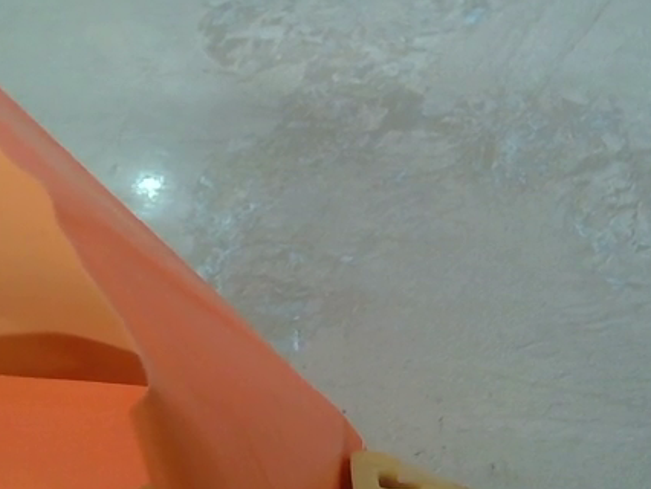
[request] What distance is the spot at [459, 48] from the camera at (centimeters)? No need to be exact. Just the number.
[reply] 34
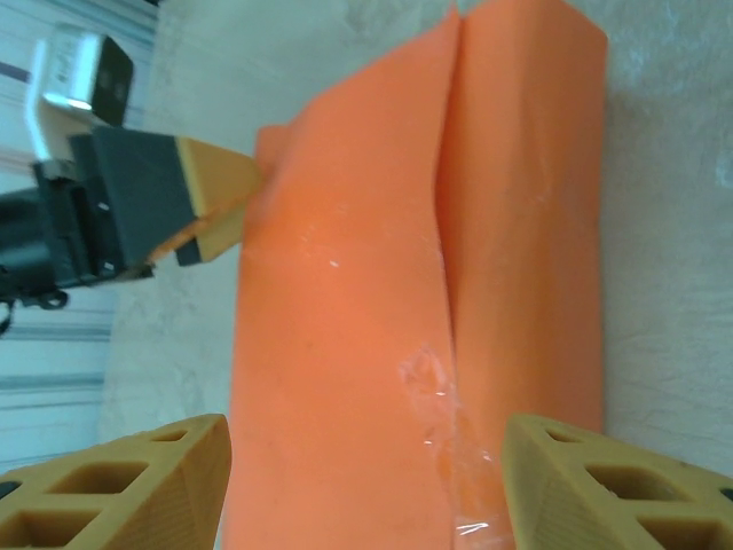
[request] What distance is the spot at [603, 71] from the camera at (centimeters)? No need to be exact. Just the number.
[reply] 15
